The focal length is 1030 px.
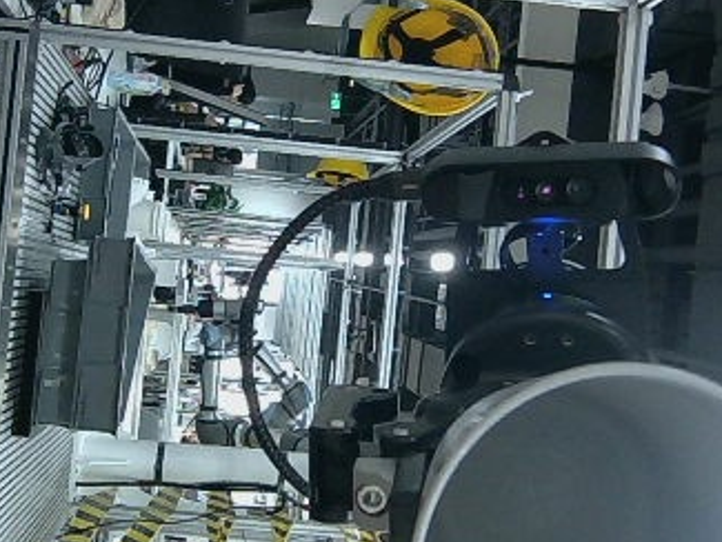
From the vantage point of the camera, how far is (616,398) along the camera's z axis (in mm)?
253

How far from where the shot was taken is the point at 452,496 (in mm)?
279

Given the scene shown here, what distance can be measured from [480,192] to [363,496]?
0.405 feet

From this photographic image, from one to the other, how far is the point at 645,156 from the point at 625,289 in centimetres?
4.8

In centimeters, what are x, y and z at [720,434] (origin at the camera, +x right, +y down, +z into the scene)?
(8.0, 3.7, 23.7)

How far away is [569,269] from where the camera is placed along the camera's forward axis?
1.193 ft

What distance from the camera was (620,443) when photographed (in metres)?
0.27

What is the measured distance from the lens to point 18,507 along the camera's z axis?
6.577 feet

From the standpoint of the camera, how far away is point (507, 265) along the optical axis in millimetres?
381

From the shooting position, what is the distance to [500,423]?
277 mm

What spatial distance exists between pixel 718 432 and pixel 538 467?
2.25 inches

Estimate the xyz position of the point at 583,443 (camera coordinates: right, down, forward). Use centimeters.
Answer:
(5.8, 4.5, 27.7)

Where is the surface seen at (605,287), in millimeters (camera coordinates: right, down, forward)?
(84, 6, 367)

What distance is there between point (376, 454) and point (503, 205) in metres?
0.10

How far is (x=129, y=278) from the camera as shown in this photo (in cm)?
202.5

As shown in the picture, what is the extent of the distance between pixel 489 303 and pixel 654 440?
11.6cm

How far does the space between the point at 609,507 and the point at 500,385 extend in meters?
0.07

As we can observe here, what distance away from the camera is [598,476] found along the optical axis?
10.90 inches
